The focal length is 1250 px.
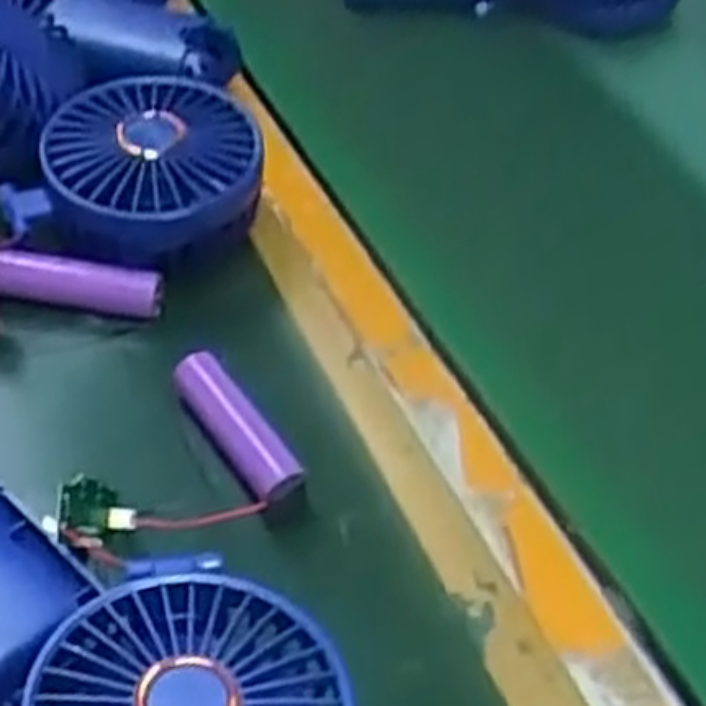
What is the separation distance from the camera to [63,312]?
483 mm

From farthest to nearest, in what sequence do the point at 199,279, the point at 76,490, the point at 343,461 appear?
the point at 199,279 → the point at 343,461 → the point at 76,490

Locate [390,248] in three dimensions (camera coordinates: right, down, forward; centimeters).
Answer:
(2.2, -6.4, 78.3)

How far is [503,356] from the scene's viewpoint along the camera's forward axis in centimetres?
79.2

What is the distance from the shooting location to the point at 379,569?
41.1 centimetres

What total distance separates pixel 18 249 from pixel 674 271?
1.400ft

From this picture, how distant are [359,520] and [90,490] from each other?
9.2 centimetres

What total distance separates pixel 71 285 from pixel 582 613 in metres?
0.227

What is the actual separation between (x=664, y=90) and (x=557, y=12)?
78 millimetres

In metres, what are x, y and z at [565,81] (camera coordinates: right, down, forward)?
(0.116, -0.149, 0.718)

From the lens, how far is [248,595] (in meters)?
0.347

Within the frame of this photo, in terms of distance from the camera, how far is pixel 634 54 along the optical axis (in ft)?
2.340

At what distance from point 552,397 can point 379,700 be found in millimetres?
449

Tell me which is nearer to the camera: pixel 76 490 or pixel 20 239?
pixel 76 490

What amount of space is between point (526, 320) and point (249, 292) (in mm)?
327

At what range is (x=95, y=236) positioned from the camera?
480mm

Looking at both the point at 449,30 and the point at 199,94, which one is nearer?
the point at 199,94

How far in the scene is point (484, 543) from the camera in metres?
0.421

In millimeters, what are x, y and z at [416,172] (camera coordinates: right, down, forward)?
(37, -105, 753)

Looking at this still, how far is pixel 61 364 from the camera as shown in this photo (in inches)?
18.71

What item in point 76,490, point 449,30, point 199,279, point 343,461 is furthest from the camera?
point 449,30

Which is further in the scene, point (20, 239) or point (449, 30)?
point (449, 30)

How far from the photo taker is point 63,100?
51.2 cm
